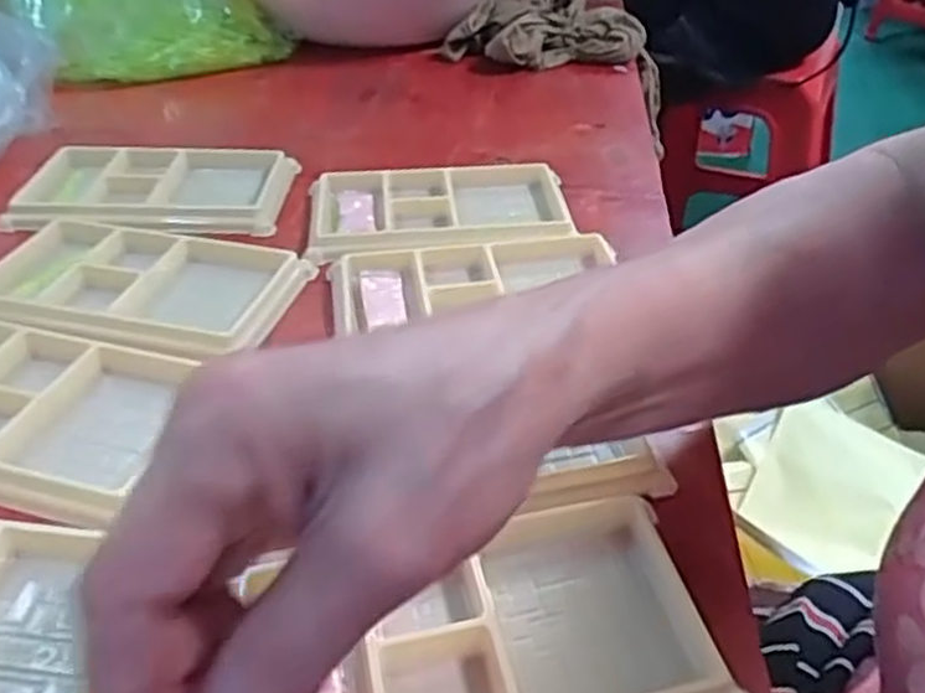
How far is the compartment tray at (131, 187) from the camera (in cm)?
47.1
